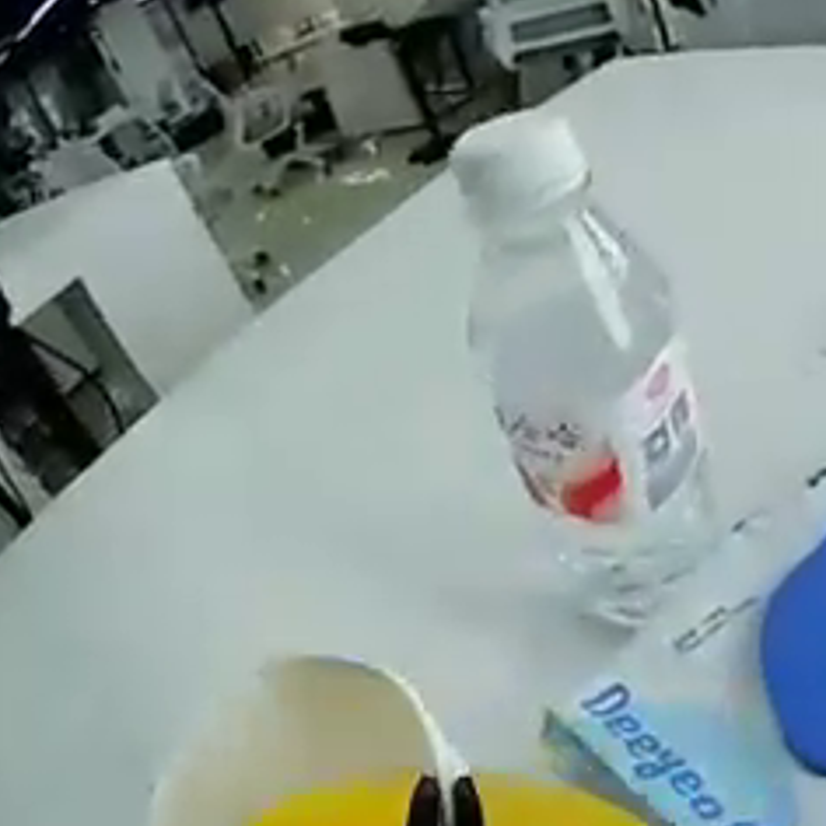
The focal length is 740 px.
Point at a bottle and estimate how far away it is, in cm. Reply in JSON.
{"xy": [572, 323], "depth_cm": 19.2}
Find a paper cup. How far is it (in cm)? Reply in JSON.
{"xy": [316, 726], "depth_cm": 14.5}
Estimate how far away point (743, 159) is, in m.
0.546
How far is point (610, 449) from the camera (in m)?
0.205
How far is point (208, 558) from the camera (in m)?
0.399
